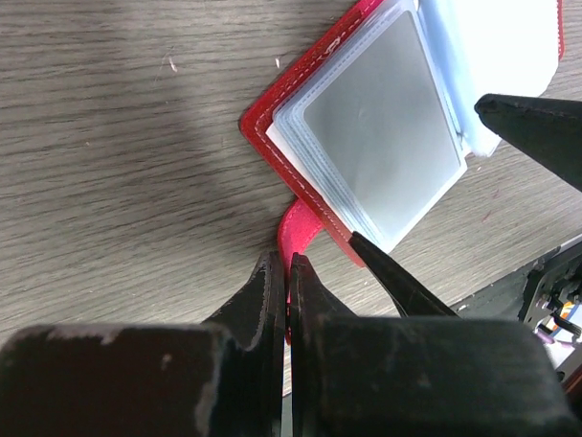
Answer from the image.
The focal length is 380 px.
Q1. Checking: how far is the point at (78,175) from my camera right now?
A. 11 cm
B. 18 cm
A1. A

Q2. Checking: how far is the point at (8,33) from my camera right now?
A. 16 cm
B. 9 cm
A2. B

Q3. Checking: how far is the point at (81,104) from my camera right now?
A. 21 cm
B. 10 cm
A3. B

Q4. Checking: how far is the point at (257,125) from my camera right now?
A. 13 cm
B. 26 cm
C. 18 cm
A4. A

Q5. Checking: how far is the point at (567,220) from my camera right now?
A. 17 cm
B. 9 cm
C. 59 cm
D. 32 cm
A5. D

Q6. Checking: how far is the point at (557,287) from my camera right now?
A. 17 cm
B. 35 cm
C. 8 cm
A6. B

